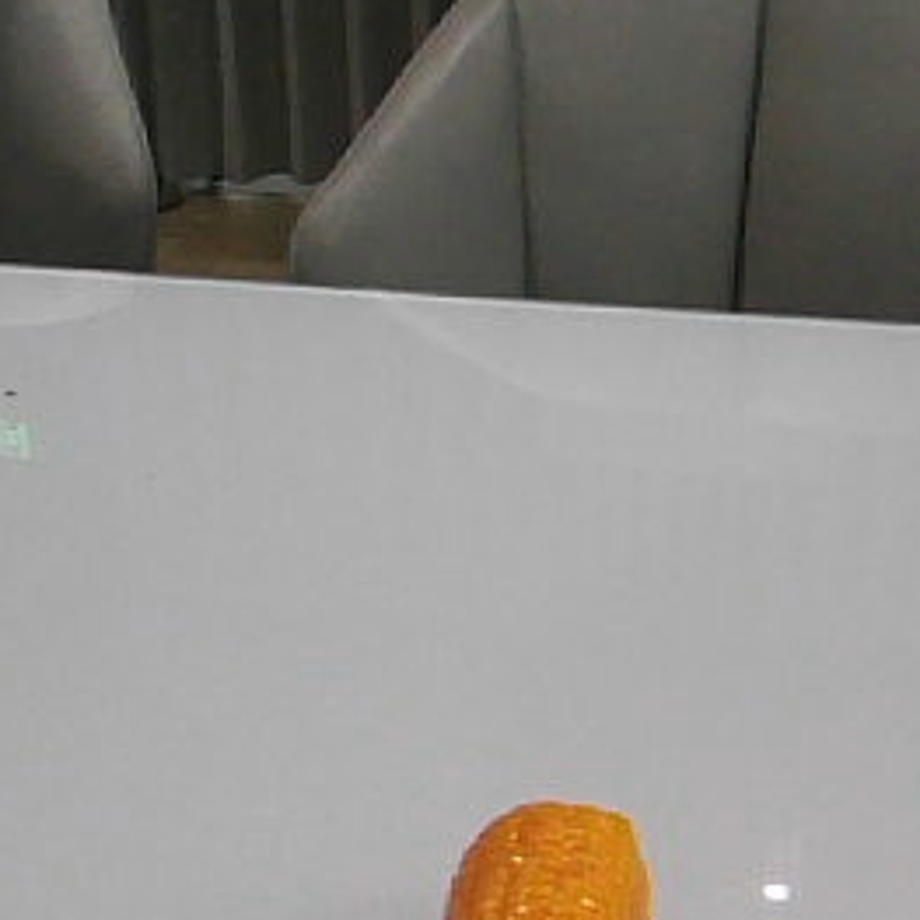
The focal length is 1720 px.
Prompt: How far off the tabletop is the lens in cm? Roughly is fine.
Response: 26

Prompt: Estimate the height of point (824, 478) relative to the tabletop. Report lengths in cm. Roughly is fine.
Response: 0

